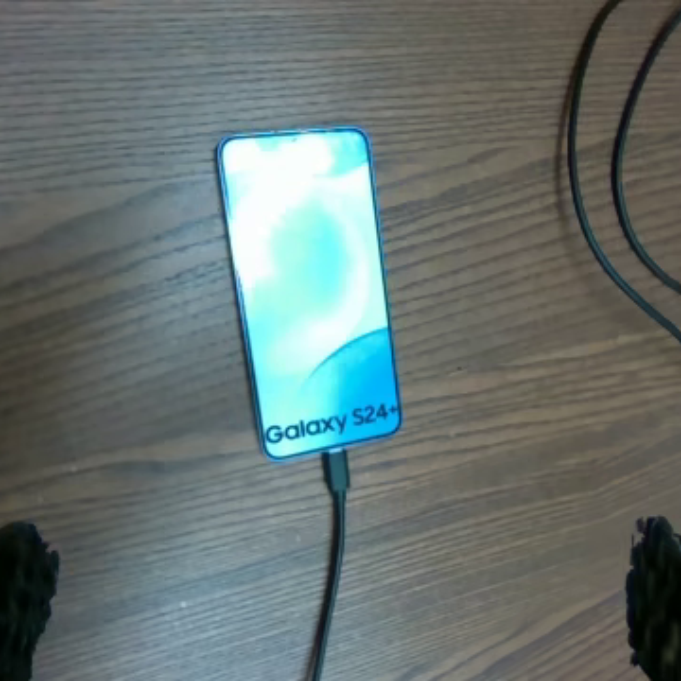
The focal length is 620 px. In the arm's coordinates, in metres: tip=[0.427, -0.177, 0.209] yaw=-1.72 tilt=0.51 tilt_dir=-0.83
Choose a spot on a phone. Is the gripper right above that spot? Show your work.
Phone: pixel (297, 180)
Spot straight below the gripper: (197, 381)
Gap right in the picture ≈ 0.047 m
Gap up in the picture ≈ 0.097 m
Picture right, in the arm's axes = (cos(yaw), sin(yaw)) = (cos(-1.72), sin(-1.72)) = (-0.149, -0.989)
Picture up, in the arm's axes = (-sin(yaw), cos(yaw)) = (0.989, -0.149)
Move = gap right × picture right + gap up × picture up = 0.047 × (-0.149, -0.989) + 0.097 × (0.989, -0.149) = (0.089, -0.061) m
Target = tip + move = (0.427, -0.177) + (0.089, -0.061) = (0.516, -0.238) m
Distance to move = √(0.089² + (-0.061)²) = 0.108 m
Lined up (within 0.02 m)? 0.108 ≥ 0.02, so no
